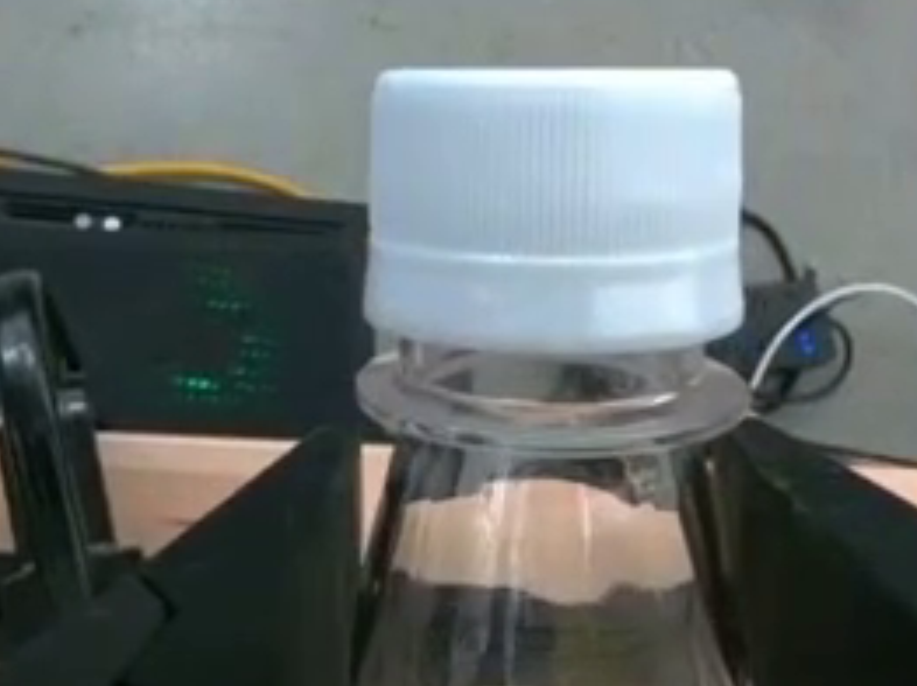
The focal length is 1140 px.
1. Please work out how wide the white cap is.
roughly 3.3 centimetres
2. Give me the depth of the white cap.
roughly 9.7 centimetres
